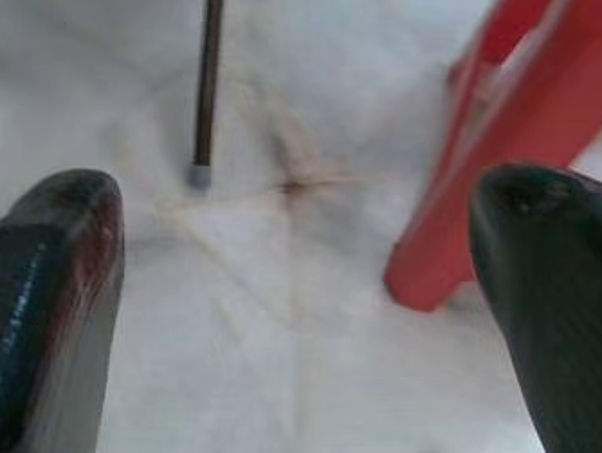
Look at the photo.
What's the depth to point (114, 78)?

87.9 cm.

Let me know the depth of point (49, 349).

6.1 cm.

Where along the depth axis is point (188, 397), counting from the camera?

73.8 cm.

Identify whichever of point (431, 244) and point (561, 121) lies farther from the camera.

Point (431, 244).

distance from point (431, 244) to point (114, 78)?

43.8 cm.

Give the depth of point (53, 134) relative to the camera.

84.2 cm.

How long would a straight line from point (49, 349) to point (561, 121) be?

50.0 cm.

